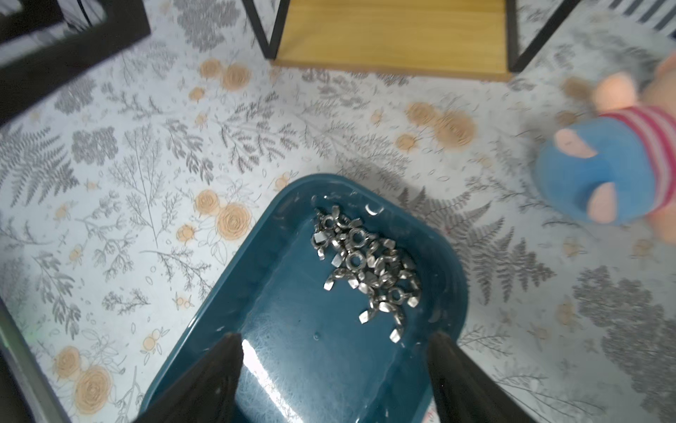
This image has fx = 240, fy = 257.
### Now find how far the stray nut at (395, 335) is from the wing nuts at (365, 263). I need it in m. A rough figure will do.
Roughly 0.06 meters in a straight line.

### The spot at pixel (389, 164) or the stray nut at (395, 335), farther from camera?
Looks like the spot at pixel (389, 164).

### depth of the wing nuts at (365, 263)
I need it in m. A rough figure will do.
Looks like 0.23 meters.

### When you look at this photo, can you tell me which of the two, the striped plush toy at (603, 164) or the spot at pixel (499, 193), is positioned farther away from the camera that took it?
The more distant is the spot at pixel (499, 193).

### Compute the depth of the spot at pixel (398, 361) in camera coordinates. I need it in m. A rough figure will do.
That's 0.21 meters.

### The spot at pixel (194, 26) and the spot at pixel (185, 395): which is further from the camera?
That would be the spot at pixel (194, 26).

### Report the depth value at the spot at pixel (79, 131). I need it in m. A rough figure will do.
I'd estimate 0.31 meters.

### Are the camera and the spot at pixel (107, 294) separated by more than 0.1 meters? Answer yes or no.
Yes.

